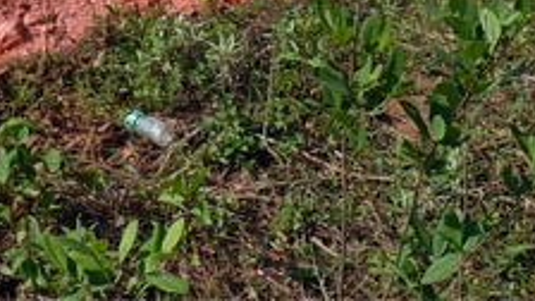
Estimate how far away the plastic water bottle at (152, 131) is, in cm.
505.1
